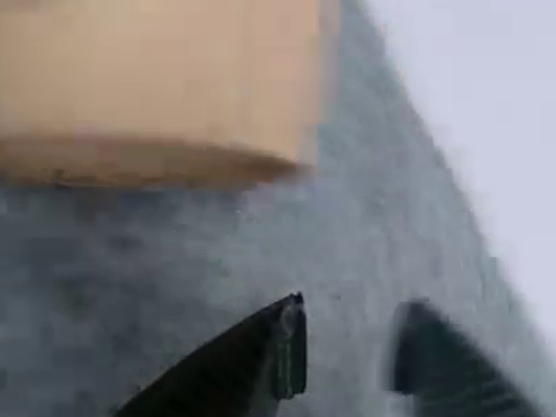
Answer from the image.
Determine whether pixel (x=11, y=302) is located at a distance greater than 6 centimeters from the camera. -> Yes
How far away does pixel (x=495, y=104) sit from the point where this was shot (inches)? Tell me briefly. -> In camera coordinates, pixel (x=495, y=104) has a depth of 8.5 inches.
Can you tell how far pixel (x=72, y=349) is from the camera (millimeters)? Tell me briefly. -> From where the picture was taken, pixel (x=72, y=349) is about 120 millimeters away.
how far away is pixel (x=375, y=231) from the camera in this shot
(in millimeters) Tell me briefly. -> Seen from the camera, pixel (x=375, y=231) lies at a depth of 203 millimeters.
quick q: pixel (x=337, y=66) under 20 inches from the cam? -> Yes
